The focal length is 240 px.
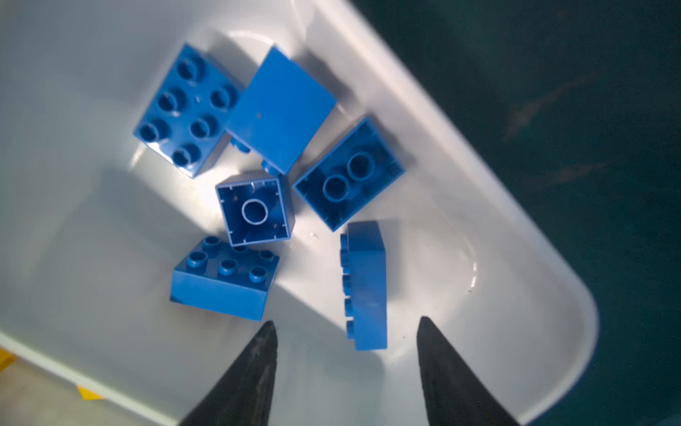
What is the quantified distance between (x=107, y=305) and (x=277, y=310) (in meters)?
0.087

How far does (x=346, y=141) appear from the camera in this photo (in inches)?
4.58

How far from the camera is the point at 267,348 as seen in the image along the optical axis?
0.274 feet

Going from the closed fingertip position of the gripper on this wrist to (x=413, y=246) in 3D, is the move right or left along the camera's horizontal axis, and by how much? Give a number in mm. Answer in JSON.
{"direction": "right", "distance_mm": 47}

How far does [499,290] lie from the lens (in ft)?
0.490

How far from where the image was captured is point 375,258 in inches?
4.92

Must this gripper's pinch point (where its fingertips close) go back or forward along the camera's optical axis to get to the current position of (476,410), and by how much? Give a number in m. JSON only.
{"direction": "back", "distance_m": 0.038}

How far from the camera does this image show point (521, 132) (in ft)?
0.457

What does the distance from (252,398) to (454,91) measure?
0.155 meters

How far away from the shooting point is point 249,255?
0.142 metres

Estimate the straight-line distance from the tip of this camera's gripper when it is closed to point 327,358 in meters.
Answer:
0.091

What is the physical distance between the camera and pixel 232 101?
10.7 cm

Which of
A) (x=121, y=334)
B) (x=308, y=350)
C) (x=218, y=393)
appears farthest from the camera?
(x=308, y=350)

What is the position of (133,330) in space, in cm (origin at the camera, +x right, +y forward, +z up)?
(-9.7, 11.1, -5.7)

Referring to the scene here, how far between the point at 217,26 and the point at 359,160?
0.087 meters

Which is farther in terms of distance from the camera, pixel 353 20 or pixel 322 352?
pixel 322 352

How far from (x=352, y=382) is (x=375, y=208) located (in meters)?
0.115

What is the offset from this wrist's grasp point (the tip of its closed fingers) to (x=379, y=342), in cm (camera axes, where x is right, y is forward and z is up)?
(2.3, 4.6, -2.8)

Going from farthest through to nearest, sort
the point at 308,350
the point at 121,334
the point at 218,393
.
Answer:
the point at 308,350 > the point at 121,334 > the point at 218,393

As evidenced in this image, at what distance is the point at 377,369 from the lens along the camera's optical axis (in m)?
0.178

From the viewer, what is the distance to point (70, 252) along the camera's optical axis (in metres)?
0.111

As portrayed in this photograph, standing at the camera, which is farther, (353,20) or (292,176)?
(292,176)

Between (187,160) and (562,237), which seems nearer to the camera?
(187,160)

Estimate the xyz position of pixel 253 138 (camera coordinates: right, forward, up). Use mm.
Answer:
(-38, 101, 24)

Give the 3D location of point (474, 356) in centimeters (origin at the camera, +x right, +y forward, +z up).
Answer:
(8.0, 14.4, -8.9)

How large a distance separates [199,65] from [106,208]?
0.088m

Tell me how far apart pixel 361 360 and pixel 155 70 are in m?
0.209
